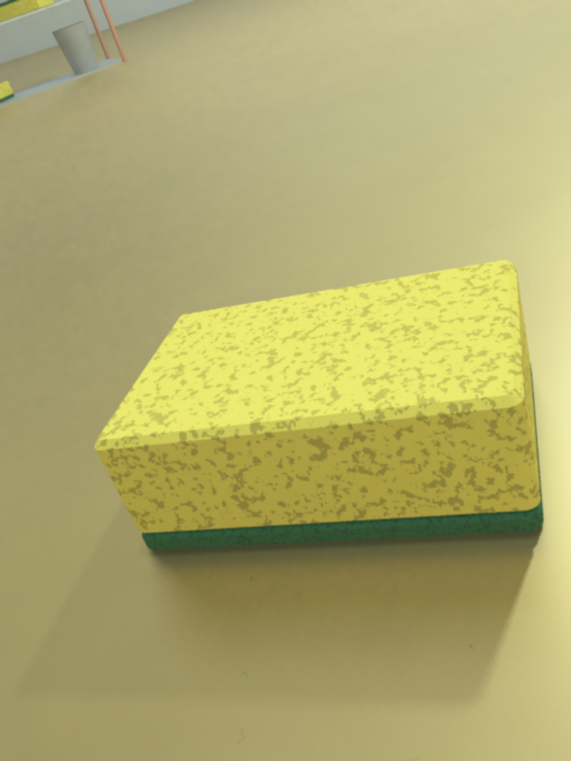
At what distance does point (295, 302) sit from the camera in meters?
0.237

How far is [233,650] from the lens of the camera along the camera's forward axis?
17.9 cm

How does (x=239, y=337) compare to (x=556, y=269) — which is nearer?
(x=239, y=337)

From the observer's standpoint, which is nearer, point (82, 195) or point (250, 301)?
point (250, 301)

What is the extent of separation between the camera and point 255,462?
0.622 feet

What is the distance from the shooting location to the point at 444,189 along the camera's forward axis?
40.0 cm

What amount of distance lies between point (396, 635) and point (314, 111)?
0.570m

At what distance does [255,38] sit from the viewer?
129.8 centimetres

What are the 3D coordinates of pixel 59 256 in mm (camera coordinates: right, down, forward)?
(-154, -84, 510)

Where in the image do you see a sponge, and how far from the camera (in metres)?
(336, 418), 0.177 metres

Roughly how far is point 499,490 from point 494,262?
0.245 ft

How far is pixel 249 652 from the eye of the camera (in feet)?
0.583

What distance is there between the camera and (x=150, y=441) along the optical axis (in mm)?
195

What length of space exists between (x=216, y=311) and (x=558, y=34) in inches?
20.95

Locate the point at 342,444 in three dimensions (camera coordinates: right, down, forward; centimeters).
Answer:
(1.4, 1.5, 18.0)

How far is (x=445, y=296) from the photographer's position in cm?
21.1

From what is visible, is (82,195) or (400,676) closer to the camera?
(400,676)
